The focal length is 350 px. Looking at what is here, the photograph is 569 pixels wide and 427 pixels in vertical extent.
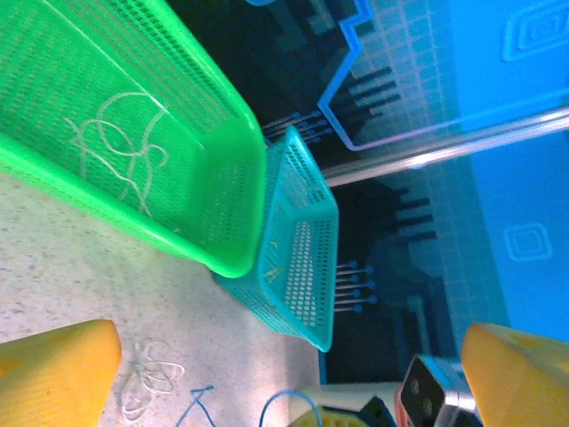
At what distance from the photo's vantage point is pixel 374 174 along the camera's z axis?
0.931 meters

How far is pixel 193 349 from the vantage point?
45.9 cm

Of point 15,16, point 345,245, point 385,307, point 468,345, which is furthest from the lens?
point 345,245

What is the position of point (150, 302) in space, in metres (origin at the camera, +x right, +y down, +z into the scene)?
(-0.160, 0.107, 0.414)

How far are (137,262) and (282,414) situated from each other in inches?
15.96

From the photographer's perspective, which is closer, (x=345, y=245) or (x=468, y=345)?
(x=468, y=345)

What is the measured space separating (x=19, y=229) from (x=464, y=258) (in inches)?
31.56

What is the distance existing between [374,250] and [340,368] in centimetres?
30.0

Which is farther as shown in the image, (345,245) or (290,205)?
(345,245)

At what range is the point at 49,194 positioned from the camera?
324 mm

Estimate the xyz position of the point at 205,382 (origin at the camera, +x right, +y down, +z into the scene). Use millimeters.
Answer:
(-107, 230, 466)

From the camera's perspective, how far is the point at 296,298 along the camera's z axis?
675mm

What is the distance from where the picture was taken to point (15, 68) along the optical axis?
32.1 centimetres

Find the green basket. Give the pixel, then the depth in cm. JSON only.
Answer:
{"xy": [213, 187], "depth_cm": 53.2}

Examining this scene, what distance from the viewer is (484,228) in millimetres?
773

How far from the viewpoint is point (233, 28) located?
0.533 meters

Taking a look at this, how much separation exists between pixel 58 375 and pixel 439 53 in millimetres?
689

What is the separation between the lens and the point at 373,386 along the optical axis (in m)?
0.626
